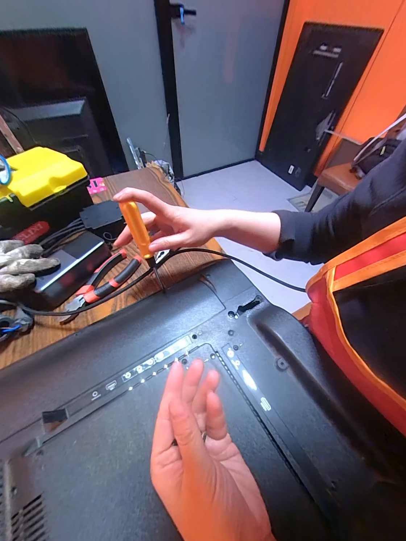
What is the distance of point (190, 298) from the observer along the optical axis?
0.307 meters

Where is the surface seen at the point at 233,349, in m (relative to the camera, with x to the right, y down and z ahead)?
(0.039, 0.100, 0.261)

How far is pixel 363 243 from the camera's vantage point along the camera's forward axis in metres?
0.185

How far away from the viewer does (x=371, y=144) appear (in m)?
0.960

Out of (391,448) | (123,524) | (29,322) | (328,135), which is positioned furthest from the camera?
(328,135)

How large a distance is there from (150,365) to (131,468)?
90mm

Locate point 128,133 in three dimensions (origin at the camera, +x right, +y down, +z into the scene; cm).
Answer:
(-56.1, -103.0, 155.0)

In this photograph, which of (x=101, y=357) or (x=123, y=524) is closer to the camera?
(x=123, y=524)

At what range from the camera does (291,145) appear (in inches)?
65.05

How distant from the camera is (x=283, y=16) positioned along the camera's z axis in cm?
112.7

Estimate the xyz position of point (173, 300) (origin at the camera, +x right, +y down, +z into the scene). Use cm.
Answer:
(-4.4, 4.6, 31.1)

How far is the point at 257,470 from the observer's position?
0.582ft

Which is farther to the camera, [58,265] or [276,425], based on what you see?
[58,265]

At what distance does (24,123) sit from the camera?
1045mm

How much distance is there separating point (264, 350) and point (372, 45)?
1667mm

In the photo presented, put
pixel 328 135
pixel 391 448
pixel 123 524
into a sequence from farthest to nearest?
pixel 328 135 > pixel 391 448 > pixel 123 524

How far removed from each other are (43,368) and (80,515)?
0.510 ft

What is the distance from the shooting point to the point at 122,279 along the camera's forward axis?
366 mm

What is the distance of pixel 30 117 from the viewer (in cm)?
102.4

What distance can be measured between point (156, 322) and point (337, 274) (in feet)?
0.732

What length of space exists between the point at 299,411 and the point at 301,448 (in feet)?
0.101

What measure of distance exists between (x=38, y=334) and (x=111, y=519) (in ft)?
0.832

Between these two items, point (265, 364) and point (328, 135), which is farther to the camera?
point (328, 135)
